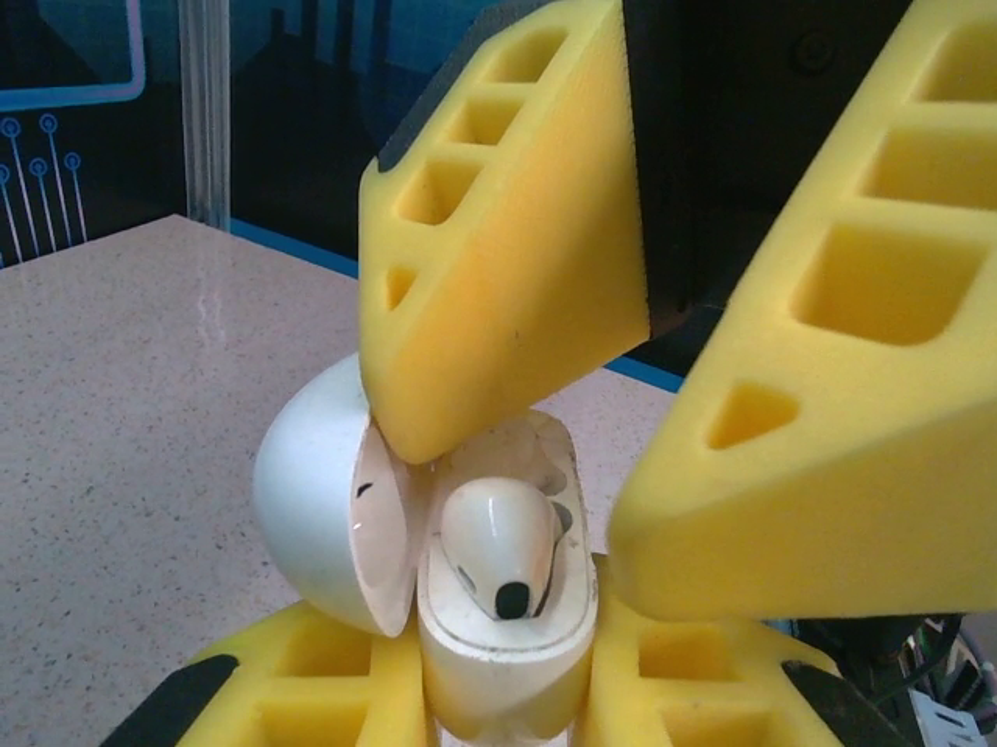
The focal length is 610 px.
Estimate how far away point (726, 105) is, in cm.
9.8
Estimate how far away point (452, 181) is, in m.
0.078
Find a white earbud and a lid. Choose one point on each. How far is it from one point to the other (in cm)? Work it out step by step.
White earbud: at (500, 525), depth ≈ 6.4 cm
Lid: at (337, 509), depth ≈ 5.7 cm
Gap across the image ≈ 1.6 cm
Depth gap = 6.4 - 5.7 = 0.7 cm
Total distance = √(gap across the image² + depth gap²) = √(1.6² + 0.7²) = 1.7 cm
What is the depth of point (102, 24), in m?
0.595
